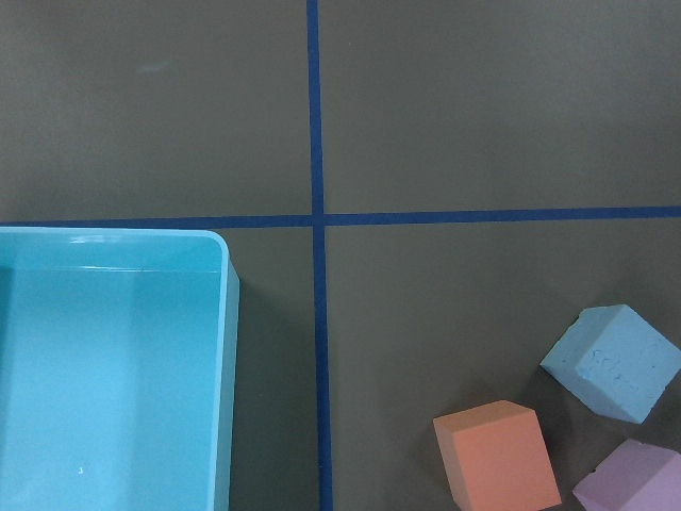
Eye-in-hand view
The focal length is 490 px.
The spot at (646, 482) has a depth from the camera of 13 inches.
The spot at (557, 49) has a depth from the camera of 18 inches.
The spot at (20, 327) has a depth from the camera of 15 inches.
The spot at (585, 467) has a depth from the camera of 15 inches.
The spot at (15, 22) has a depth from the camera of 17 inches.
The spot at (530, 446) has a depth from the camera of 13 inches.
